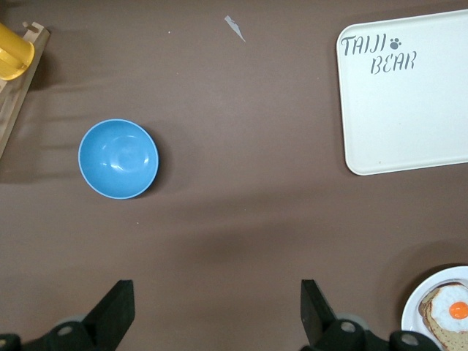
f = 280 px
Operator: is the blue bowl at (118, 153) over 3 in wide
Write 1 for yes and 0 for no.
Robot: 1
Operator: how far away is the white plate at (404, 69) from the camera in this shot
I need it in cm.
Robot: 50.2
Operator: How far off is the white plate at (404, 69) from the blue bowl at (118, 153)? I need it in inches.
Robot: 21.1
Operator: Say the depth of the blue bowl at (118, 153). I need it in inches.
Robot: 20.1
